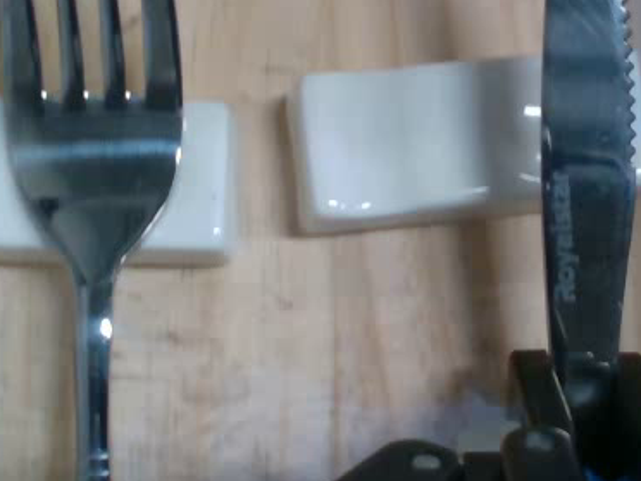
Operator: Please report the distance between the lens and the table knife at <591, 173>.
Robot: approximately 17 cm
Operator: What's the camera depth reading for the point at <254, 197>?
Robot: approximately 23 cm
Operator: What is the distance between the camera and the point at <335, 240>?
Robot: approximately 23 cm
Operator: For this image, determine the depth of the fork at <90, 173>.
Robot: approximately 21 cm
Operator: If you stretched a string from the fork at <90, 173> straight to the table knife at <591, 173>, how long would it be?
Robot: approximately 10 cm
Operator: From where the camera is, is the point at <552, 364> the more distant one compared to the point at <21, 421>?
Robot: no
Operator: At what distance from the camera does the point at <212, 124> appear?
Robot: approximately 22 cm
